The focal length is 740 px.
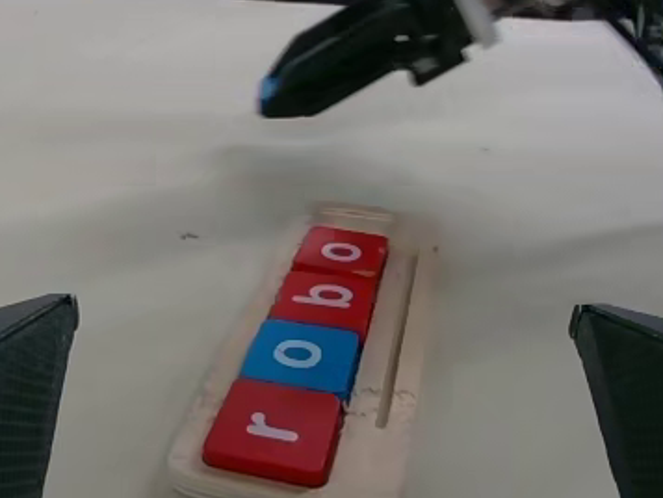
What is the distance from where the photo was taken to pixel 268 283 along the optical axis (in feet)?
0.908

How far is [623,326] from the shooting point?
9.4 cm

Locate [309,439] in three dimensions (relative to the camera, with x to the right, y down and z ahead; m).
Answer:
(-0.006, 0.051, 0.194)

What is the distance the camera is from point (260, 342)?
0.752ft

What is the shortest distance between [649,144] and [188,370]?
33.6 cm

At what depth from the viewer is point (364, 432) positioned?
0.208 metres

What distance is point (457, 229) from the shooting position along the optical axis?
1.100ft

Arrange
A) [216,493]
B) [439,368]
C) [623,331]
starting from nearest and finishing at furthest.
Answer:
1. [623,331]
2. [216,493]
3. [439,368]

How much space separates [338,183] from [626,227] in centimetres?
13.7

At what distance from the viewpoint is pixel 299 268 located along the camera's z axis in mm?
273

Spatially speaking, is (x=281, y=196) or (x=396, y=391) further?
(x=281, y=196)

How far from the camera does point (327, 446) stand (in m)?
0.192

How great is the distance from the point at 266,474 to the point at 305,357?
45 millimetres

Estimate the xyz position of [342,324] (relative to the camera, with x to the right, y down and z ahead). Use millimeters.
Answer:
(3, 25, 241)

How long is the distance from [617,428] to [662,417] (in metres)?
0.011

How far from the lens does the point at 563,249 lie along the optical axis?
0.329 metres

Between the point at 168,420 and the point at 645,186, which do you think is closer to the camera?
the point at 168,420

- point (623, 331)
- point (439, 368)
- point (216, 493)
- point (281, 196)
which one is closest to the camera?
point (623, 331)

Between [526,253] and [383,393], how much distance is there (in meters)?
0.125

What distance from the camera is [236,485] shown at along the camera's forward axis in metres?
0.188

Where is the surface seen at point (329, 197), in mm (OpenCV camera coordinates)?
(-2, -24, 356)

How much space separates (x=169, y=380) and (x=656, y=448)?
177 millimetres

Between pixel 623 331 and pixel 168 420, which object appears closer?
pixel 623 331
